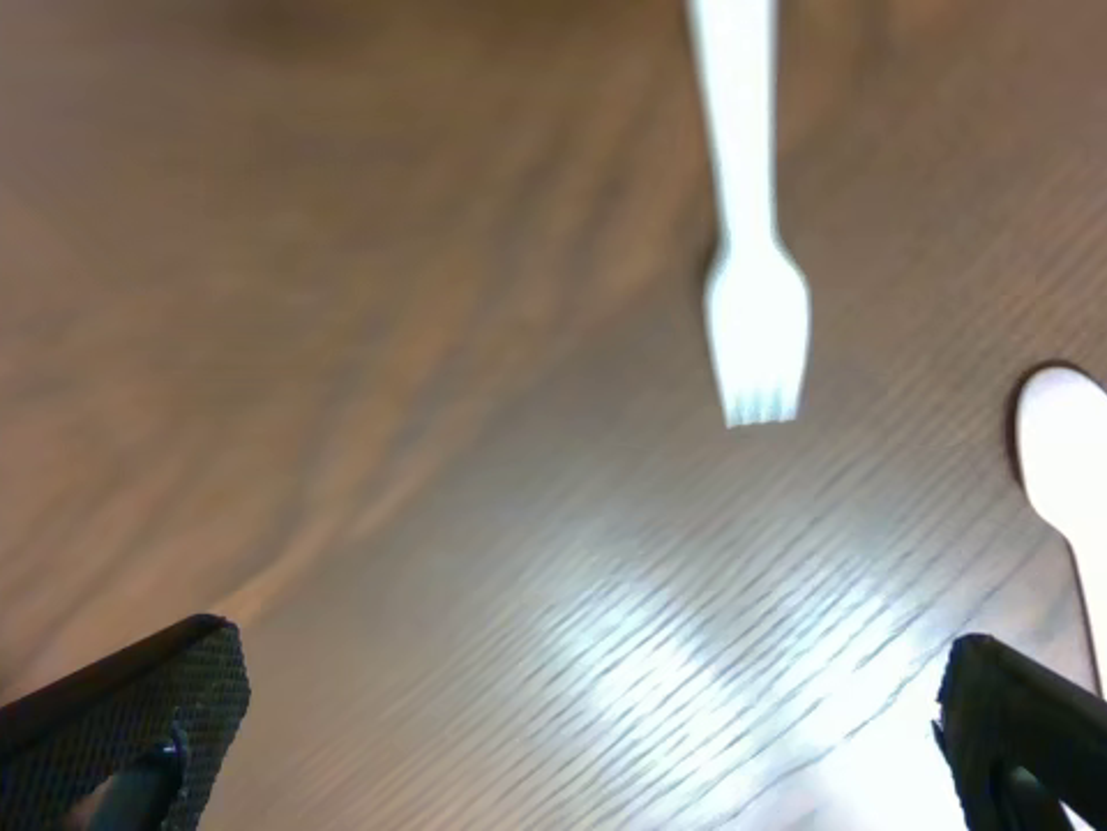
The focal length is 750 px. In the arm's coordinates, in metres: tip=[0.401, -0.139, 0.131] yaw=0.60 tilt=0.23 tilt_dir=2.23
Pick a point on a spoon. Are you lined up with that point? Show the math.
Spoon: at (1078, 439)
Going straight down, the gripper lands at: (594, 435)
Error right in the image ≈ 0.148 m
Error up in the image ≈ 0.000 m
Image right, in the arm's axes = (cos(yaw), sin(yaw)) = (cos(0.60), sin(0.60)) = (0.825, 0.565)
Image up, in the arm's axes = (-sin(yaw), cos(yaw)) = (-0.565, 0.825)
Move = error right × image right + error up × image up = 0.148 × (0.825, 0.565) + 0.000 × (-0.565, 0.825) = (0.122, 0.084) m
New position = tip + move = (0.401, -0.139) + (0.122, 0.084) = (0.523, -0.055) m
Length of the move = √(0.122² + 0.084²) = 0.148 m
Lined up (within 0.02 m)? 0.148 ≥ 0.02, so no
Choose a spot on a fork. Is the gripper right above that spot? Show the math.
Fork: at (755, 285)
Going straight down, the gripper lands at: (594, 435)
Error right in the image ≈ 0.047 m
Error up in the image ≈ 0.046 m
Image right, in the arm's axes = (cos(yaw), sin(yaw)) = (cos(0.60), sin(0.60)) = (0.825, 0.565)
Image up, in the arm's axes = (-sin(yaw), cos(yaw)) = (-0.565, 0.825)
Move = error right × image right + error up × image up = 0.047 × (0.825, 0.565) + 0.046 × (-0.565, 0.825) = (0.013, 0.065) m
New position = tip + move = (0.401, -0.139) + (0.013, 0.065) = (0.414, -0.074) m
Length of the move = √(0.013² + 0.065²) = 0.066 m
Lined up (within 0.02 m)? 0.066 ≥ 0.02, so no
